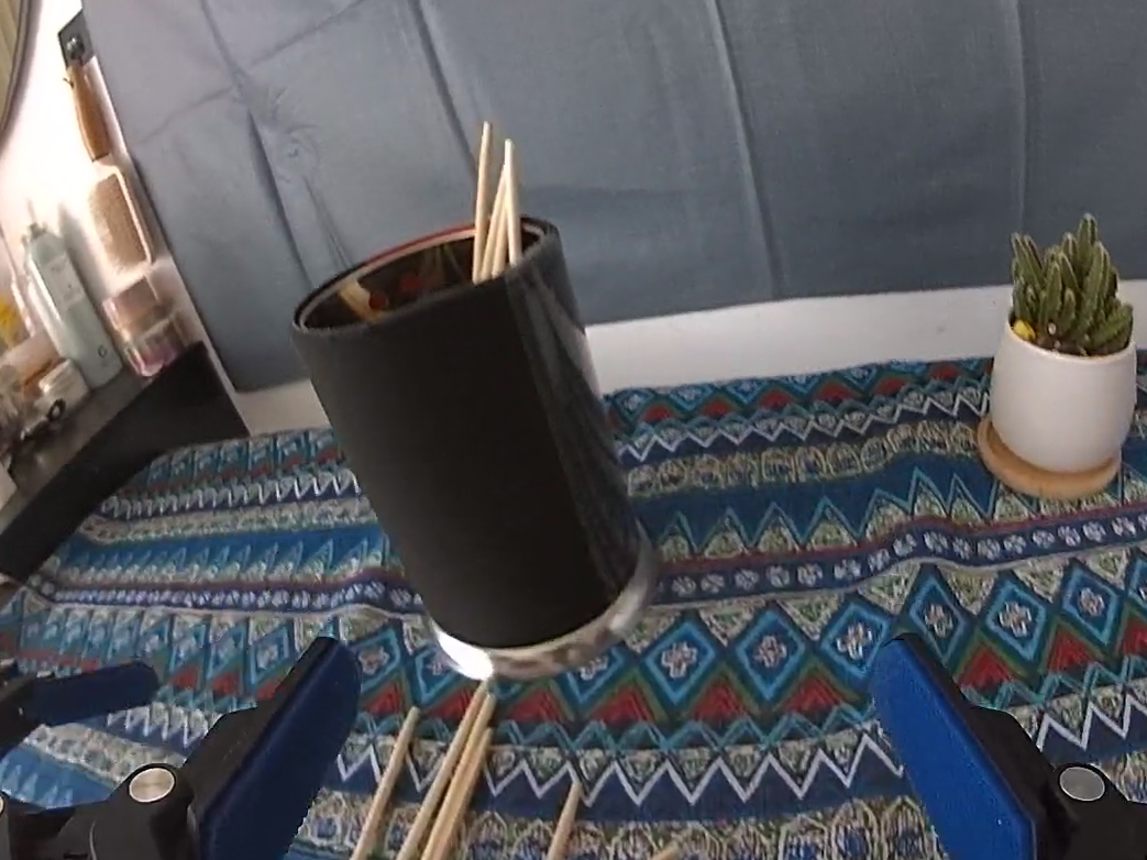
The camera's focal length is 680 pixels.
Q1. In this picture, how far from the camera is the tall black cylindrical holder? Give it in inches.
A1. The tall black cylindrical holder sits about 8.5 in away.

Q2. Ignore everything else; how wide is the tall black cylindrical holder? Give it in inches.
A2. I'd put it at 3.8 in.

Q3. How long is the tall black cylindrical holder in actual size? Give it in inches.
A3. About 7.7 in.

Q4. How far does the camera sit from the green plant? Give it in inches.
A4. 9.8 in.

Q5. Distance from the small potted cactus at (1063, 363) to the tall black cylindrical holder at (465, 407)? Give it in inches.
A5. Somewhere around 9.8 in.

